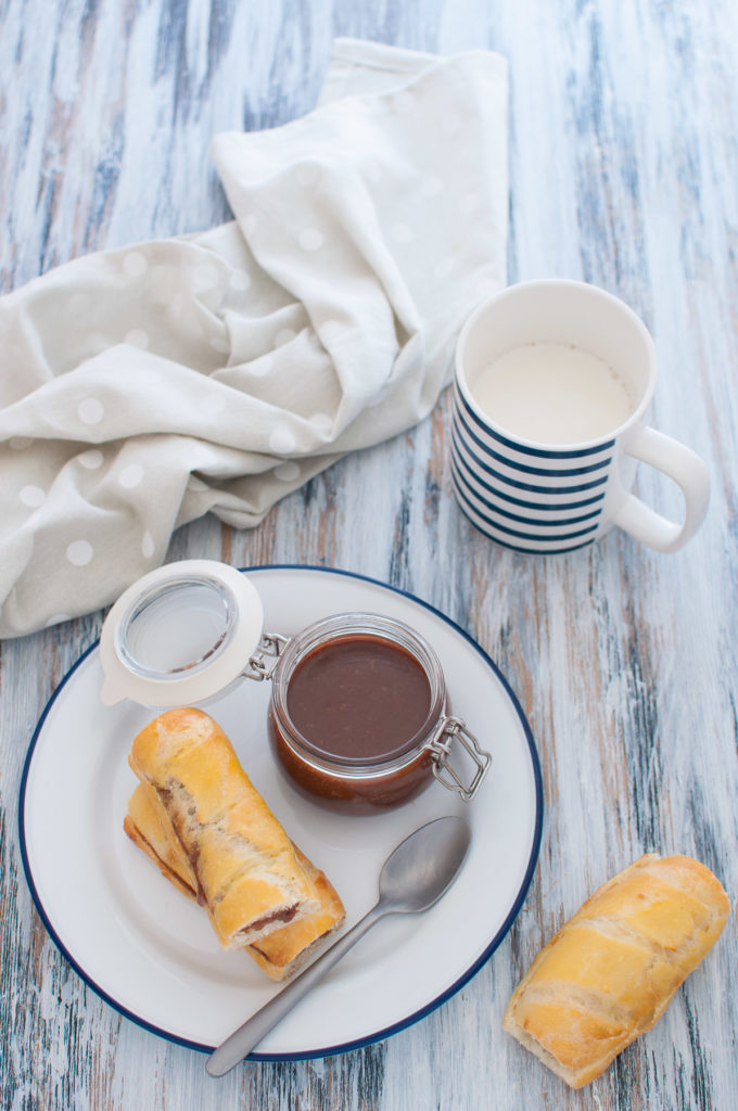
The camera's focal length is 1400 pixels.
(1) Let's figure out how wide the white plate is.
A) 19.4 centimetres B) 33.9 centimetres C) 103.8 centimetres D) 59.3 centimetres
Solution: A) 19.4 centimetres
(2) Let me know the depth of the white plate.
A) 31.1 centimetres B) 53.3 centimetres
Solution: B) 53.3 centimetres
(3) How distant is the white plate at <354, 851> from the striped ceramic mug at <562, 422>?
A) 57.6 centimetres B) 27.2 centimetres C) 18.7 centimetres D) 39.6 centimetres
Solution: C) 18.7 centimetres
(4) How much is the width of the striped ceramic mug?
A) 8.6 centimetres B) 5.9 centimetres
Solution: A) 8.6 centimetres
(5) Judging by the image, how wide do you think the glass jar lid is?
A) 4.0 centimetres B) 6.9 centimetres
Solution: B) 6.9 centimetres
(6) From the camera, how far is the striped ceramic mug?
A) 116.0 centimetres B) 55.6 centimetres C) 26.6 centimetres D) 242.1 centimetres
Solution: B) 55.6 centimetres
(7) What's the span of the glass jar at <314, 663> along its longest direction?
A) 15.2 centimetres B) 25.0 centimetres
Solution: A) 15.2 centimetres
(8) Give me a length estimate for the metal spoon.
A) 8.2 centimetres B) 21.5 centimetres C) 34.8 centimetres D) 13.3 centimetres
Solution: D) 13.3 centimetres
